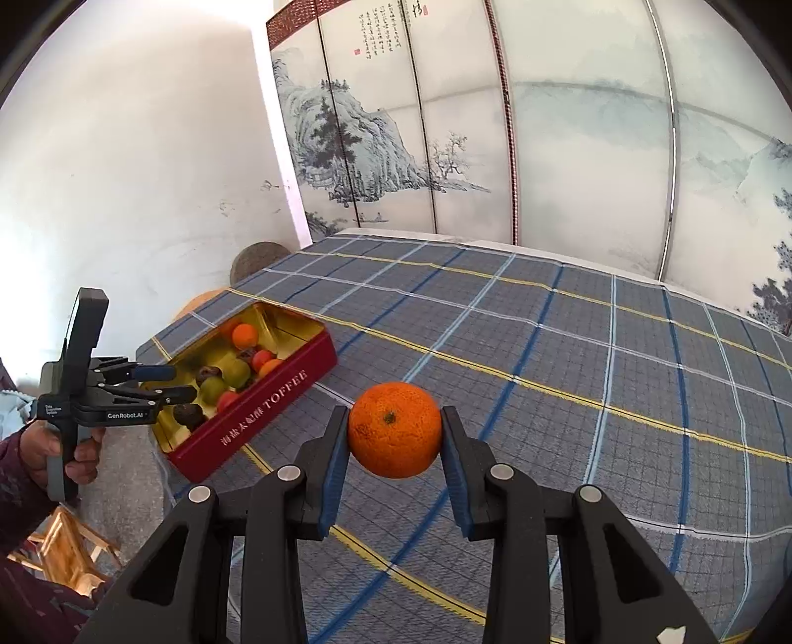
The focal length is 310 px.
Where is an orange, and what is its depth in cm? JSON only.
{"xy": [394, 428], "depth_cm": 9.9}
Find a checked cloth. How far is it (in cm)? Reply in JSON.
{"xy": [569, 396], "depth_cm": 26.8}
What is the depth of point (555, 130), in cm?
61.6
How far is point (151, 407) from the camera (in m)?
0.20
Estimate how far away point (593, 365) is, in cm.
29.3
